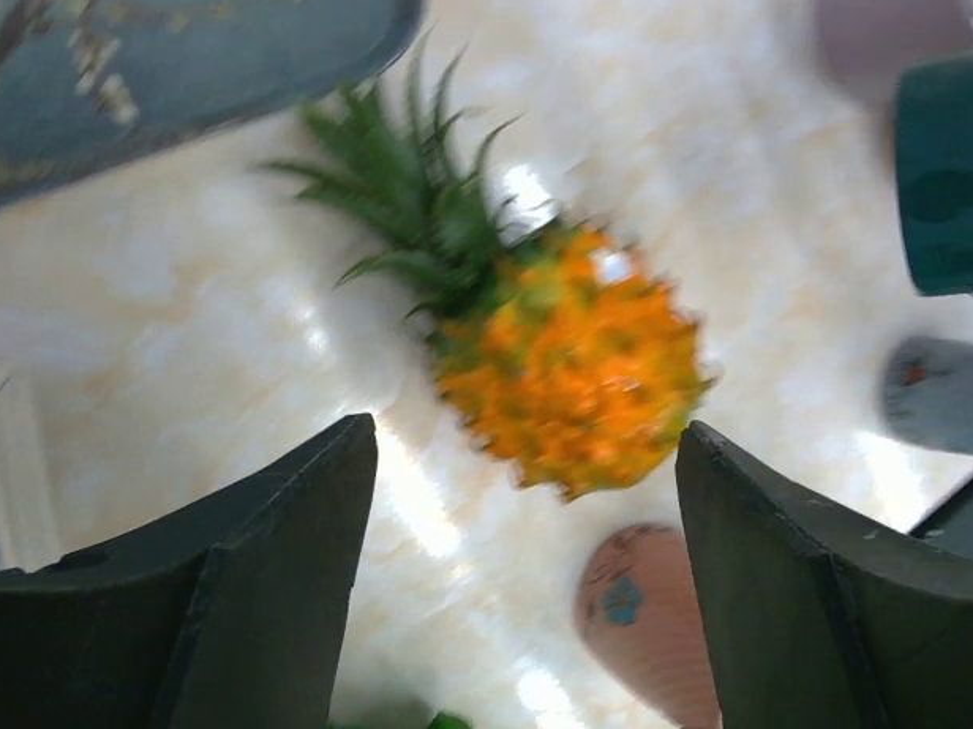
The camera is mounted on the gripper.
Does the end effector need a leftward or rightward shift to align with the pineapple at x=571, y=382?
Right
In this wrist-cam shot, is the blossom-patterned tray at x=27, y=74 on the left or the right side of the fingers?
Left
